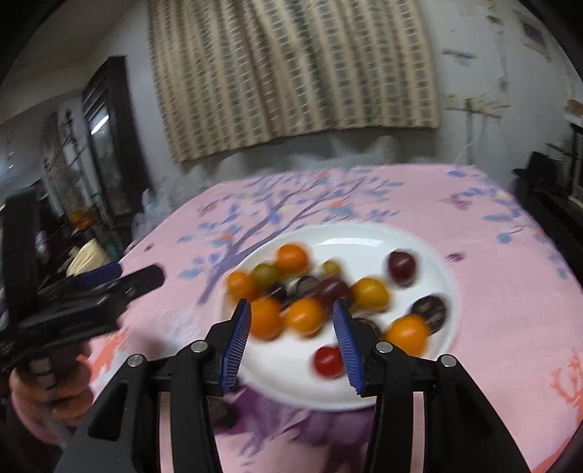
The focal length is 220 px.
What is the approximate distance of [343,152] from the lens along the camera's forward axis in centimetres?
100.3

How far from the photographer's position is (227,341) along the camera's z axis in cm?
8.1

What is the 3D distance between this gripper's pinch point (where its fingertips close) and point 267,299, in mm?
102

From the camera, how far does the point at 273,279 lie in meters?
0.254

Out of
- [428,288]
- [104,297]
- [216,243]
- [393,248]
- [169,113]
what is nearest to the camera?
[104,297]

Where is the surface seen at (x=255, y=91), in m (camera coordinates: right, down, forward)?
(-0.160, -0.666, 0.774)

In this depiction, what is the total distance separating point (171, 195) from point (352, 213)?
1175mm

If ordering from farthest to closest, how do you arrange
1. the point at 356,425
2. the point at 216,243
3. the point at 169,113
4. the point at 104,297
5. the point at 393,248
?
the point at 169,113, the point at 216,243, the point at 393,248, the point at 356,425, the point at 104,297

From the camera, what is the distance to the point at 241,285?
0.750 feet

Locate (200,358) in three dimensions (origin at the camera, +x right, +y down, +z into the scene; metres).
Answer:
(-0.033, 0.040, 0.068)

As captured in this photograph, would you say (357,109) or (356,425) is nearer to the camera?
(356,425)

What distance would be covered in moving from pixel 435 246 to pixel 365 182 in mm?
278

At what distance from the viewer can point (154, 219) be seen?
45.33 inches

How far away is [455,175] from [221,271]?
598 millimetres

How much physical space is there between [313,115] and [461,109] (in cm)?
72.6

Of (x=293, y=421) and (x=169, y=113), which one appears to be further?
(x=169, y=113)

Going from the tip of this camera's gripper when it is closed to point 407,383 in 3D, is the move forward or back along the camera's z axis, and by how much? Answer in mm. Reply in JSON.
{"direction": "back", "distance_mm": 74}

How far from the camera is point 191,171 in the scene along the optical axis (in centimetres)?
128.8

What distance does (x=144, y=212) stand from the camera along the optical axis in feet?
3.843

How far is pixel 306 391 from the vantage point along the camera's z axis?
158mm

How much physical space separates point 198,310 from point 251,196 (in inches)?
14.59

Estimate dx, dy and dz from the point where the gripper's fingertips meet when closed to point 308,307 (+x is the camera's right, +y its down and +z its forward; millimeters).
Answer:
(13, 18, 73)

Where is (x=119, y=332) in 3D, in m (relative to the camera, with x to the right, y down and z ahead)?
(-0.267, 0.130, 0.251)

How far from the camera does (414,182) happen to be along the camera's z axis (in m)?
0.475

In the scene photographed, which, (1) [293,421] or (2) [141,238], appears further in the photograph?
(2) [141,238]

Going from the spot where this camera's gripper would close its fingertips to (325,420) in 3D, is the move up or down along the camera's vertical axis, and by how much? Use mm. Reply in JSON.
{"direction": "down", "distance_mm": 105}

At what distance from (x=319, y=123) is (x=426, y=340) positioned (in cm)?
92.1
